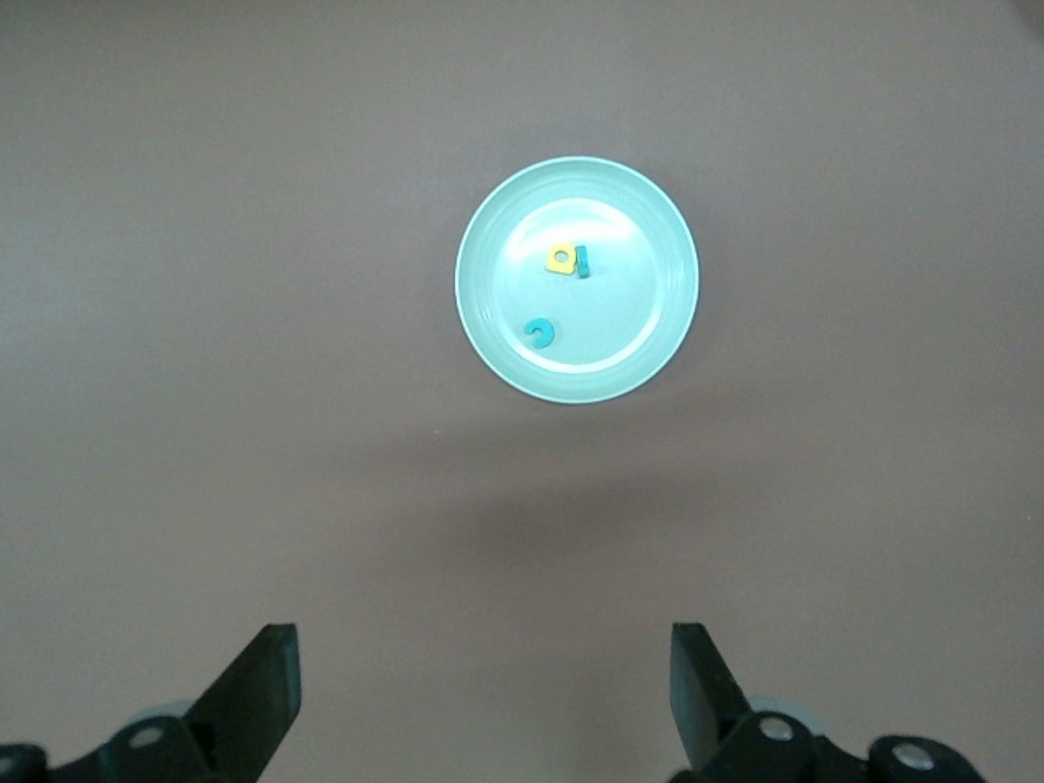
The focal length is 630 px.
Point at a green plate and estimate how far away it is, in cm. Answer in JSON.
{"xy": [575, 333], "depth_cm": 53.6}
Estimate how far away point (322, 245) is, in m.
0.539
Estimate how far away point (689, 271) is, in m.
0.508
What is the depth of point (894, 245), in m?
0.520
